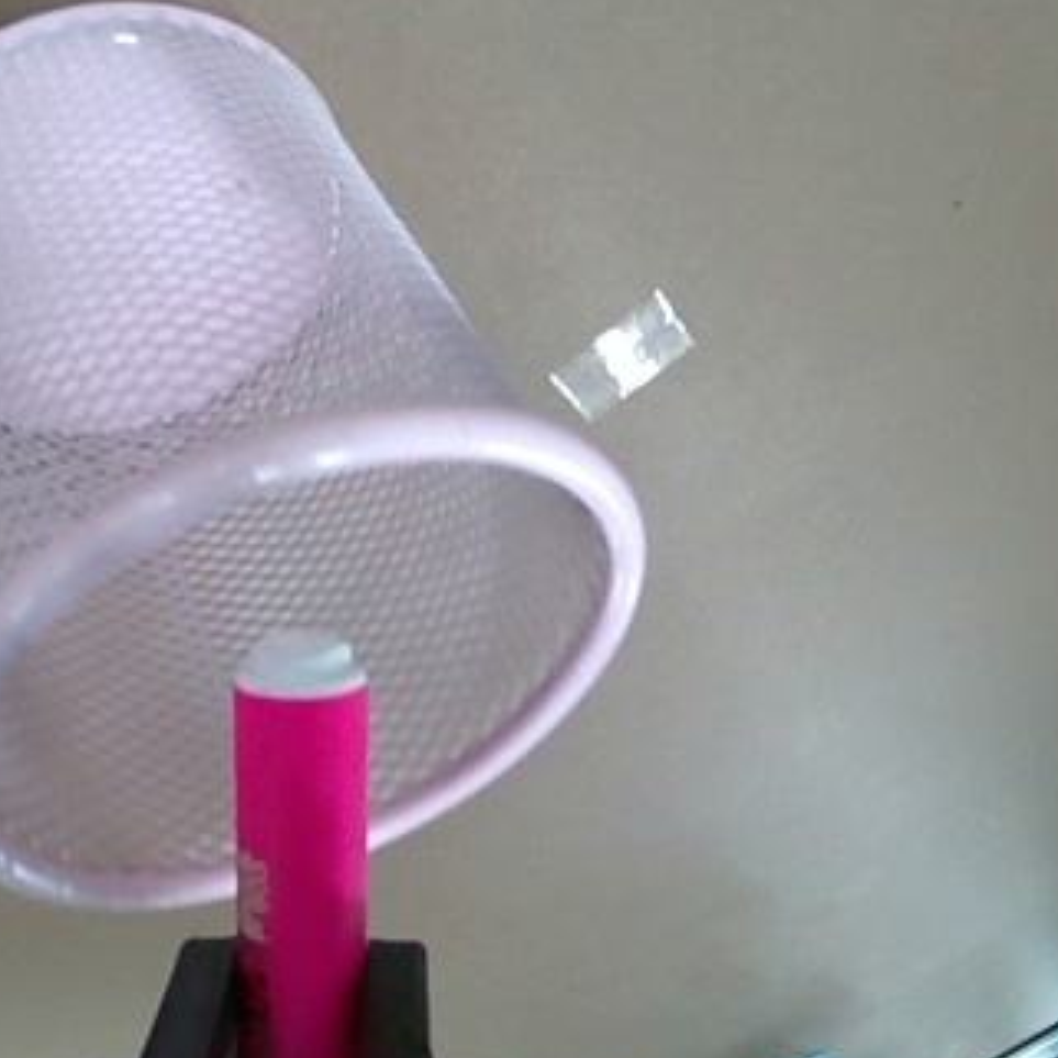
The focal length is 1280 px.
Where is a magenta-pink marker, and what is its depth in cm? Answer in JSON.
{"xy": [298, 680], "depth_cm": 13.5}
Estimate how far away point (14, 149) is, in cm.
16.0
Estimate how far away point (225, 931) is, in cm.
42.9
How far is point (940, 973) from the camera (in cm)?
107.4
